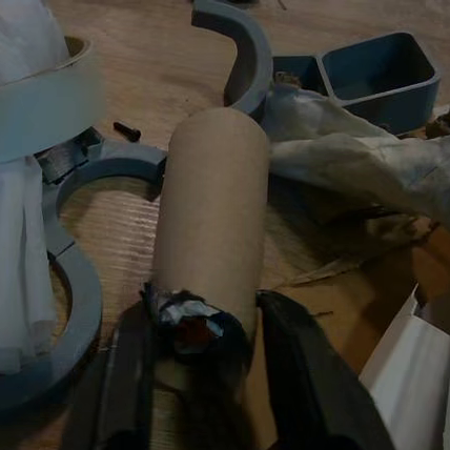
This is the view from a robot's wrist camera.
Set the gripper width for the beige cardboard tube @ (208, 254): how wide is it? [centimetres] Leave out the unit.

2.7

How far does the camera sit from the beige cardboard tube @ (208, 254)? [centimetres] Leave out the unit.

10.1

